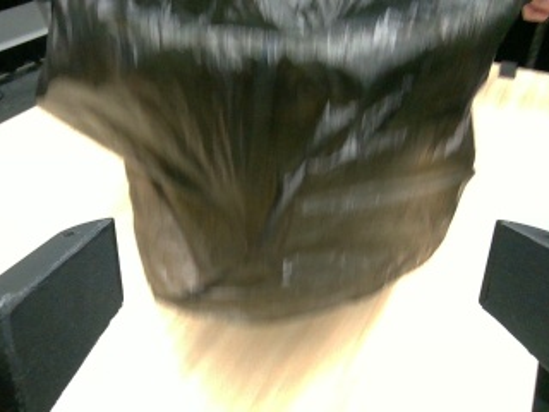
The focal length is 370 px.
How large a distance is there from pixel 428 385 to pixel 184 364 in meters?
0.16

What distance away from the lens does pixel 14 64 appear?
2.12 metres

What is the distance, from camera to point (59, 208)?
35.6 cm

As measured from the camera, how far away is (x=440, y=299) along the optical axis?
0.28 metres

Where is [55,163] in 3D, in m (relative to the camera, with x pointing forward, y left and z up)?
(0.406, 0.242, 0.047)

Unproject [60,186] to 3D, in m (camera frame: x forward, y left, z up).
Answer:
(0.379, 0.221, 0.020)

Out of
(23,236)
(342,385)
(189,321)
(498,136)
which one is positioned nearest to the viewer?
(342,385)

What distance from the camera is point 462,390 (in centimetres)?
23.5

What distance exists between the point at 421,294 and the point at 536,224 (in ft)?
0.45

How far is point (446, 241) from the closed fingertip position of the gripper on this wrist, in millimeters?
247

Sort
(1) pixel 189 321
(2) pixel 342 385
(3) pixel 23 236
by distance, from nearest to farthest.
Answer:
(2) pixel 342 385
(1) pixel 189 321
(3) pixel 23 236

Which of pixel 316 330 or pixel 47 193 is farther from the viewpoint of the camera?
pixel 47 193

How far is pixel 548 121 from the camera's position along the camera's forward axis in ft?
1.44

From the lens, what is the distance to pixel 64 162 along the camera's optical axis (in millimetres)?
407

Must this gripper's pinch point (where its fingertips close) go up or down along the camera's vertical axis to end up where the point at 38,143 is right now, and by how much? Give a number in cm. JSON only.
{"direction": "up", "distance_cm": 8.2}

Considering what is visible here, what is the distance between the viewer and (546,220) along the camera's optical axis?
13.00 inches

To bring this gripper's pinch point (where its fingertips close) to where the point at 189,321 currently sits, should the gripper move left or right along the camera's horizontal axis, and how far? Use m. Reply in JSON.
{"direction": "left", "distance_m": 0.069}

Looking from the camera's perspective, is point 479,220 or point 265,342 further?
point 479,220

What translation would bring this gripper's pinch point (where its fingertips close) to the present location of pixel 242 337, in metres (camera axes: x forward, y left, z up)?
(0.147, 0.030, -0.085)

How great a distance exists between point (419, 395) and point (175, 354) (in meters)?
0.16

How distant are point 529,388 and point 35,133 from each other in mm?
544

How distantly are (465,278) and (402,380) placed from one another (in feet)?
0.33

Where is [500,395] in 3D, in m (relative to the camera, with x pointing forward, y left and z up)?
(0.232, -0.140, -0.118)

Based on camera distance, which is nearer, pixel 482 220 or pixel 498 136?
pixel 482 220

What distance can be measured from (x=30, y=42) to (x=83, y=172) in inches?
91.39

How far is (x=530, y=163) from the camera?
15.15 inches

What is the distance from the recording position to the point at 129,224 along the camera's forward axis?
1.108ft
